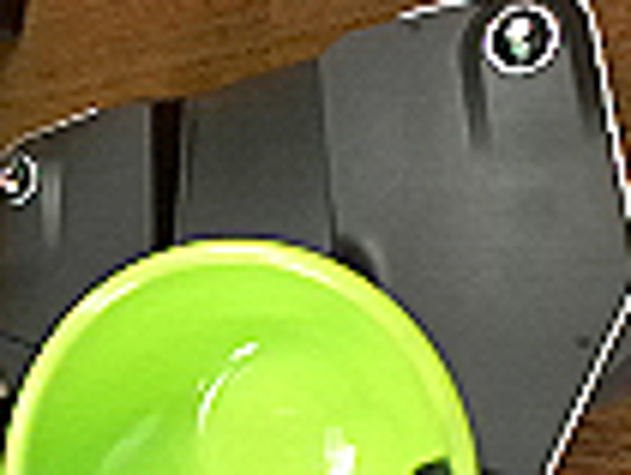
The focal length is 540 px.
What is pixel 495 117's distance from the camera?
0.414 meters

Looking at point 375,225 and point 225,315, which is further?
point 375,225

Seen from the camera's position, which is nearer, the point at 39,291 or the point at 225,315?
the point at 225,315

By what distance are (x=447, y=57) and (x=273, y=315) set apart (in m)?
0.341

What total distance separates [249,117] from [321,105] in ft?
0.286

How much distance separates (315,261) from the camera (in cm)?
15.2

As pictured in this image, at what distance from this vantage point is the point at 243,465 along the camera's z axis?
6.59 inches

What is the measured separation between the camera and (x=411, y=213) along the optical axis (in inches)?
17.03

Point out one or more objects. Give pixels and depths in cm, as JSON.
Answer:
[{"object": "green bowl", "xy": [237, 399], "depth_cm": 17.2}]

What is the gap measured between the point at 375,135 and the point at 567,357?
232mm

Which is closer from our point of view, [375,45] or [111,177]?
[375,45]

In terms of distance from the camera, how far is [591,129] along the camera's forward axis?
38.3cm

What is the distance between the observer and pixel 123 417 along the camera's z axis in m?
0.168

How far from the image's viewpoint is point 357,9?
1.982 feet

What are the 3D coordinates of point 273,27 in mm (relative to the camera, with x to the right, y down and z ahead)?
(-53, -273, 719)

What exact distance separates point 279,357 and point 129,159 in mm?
463

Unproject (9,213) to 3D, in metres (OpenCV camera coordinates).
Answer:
(-0.342, -0.027, 0.655)

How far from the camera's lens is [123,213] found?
579mm
